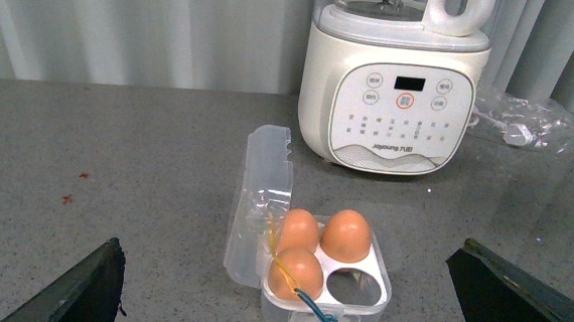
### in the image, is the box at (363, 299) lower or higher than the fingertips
lower

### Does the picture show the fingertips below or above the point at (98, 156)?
below

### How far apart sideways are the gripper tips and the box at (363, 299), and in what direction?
right by 7.7cm

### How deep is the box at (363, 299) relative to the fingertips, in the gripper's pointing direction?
13.9cm

